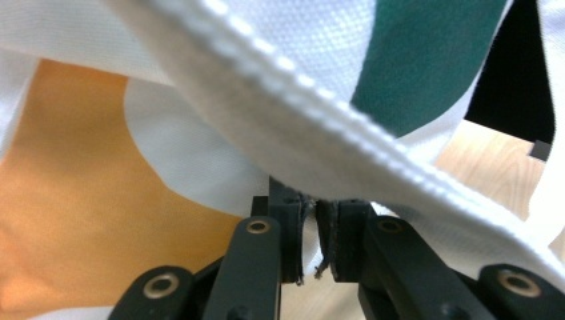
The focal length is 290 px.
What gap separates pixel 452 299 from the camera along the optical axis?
0.170 feet

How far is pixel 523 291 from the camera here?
2.05 inches

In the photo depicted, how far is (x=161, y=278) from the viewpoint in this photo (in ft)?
0.183

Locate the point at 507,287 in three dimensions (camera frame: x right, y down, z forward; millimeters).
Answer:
(41, 23, 52)

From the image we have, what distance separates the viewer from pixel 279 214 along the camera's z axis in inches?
2.99

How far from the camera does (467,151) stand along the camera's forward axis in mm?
368

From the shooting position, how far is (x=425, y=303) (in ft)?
0.169

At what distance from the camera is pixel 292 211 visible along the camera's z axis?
76mm

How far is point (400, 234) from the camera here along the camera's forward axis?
0.065 metres

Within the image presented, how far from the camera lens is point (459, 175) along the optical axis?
1.098 ft
